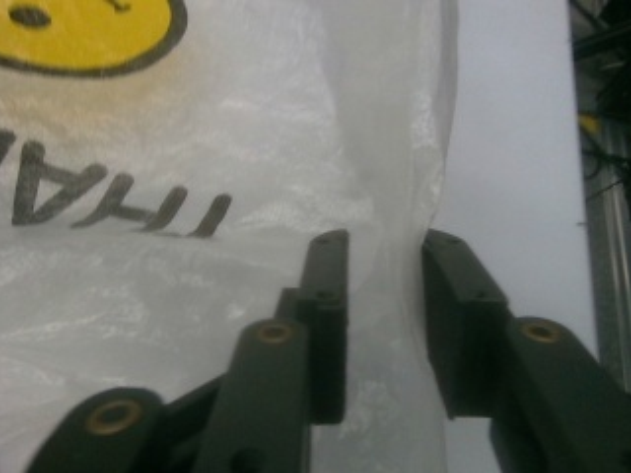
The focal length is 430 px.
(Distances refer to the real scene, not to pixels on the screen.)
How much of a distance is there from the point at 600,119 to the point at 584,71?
193mm

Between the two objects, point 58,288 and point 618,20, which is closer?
point 58,288

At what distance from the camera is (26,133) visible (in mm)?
160

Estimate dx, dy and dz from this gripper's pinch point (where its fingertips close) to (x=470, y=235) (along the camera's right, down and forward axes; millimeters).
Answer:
(45, -7, 56)

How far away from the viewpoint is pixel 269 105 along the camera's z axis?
0.171 m

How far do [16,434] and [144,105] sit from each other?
11.4 cm

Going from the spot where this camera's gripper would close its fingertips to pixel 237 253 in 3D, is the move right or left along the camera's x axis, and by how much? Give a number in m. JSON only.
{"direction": "left", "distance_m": 0.042}

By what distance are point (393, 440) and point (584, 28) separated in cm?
167.8

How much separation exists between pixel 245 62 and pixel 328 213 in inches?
2.91

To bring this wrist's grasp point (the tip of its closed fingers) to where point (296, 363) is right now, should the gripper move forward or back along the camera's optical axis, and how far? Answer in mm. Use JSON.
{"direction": "back", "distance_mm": 47}

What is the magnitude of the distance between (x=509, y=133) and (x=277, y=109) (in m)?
0.109

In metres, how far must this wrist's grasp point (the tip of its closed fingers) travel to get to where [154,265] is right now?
0.070

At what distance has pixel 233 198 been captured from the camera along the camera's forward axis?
0.503 feet

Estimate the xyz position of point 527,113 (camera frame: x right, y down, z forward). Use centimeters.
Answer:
(10.4, -6.1, 20.3)

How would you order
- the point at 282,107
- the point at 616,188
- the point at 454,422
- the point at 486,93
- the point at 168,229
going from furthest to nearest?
1. the point at 616,188
2. the point at 486,93
3. the point at 282,107
4. the point at 168,229
5. the point at 454,422

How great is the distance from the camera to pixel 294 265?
139 millimetres

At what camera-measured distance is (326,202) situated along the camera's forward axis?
6.17 inches

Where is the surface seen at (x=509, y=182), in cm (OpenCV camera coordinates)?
(8.5, -2.4, 18.2)

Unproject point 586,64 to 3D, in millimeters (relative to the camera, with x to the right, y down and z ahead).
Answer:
(827, -527, 1243)

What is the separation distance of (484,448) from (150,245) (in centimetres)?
12.0

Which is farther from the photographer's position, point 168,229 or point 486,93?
point 486,93

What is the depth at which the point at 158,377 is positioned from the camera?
0.379 feet

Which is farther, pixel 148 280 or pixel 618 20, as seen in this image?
pixel 618 20

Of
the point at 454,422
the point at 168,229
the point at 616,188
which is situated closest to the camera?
the point at 454,422

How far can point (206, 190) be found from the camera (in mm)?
153

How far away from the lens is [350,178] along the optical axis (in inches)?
6.31

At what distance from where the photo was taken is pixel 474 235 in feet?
0.549
